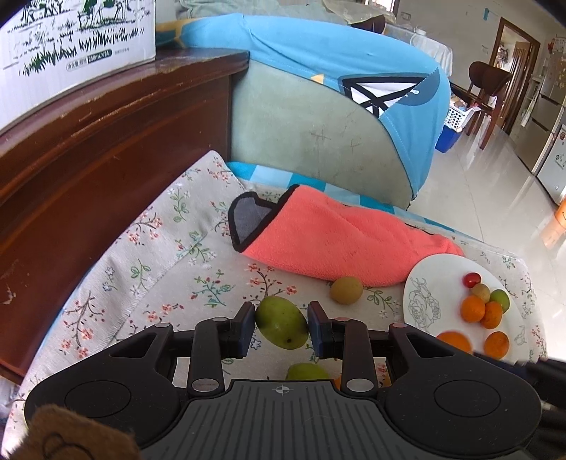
Is the spot at (386, 315) or the green fruit located at (281, 327) the nearer one?
The green fruit located at (281, 327).

Depth of the spot at (208, 44) from the viewer, in millimeters?
313mm.

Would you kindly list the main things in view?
Black gripper, fruits, white plate, coral cloth, floral sheet, blue cloth, chair

If I'm looking through this camera, how far away is the floral cloth located at (148, 261), in millimeters?
243mm.

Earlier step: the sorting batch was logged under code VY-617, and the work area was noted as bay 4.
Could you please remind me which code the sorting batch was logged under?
The sorting batch was logged under code VY-617.

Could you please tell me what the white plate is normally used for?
Holding or serving food

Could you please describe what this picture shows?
A black gripper is holding a green fruit above a floral-patterned sheet, with a coral-coloured cloth and a white plate of small colourful fruits nearby.

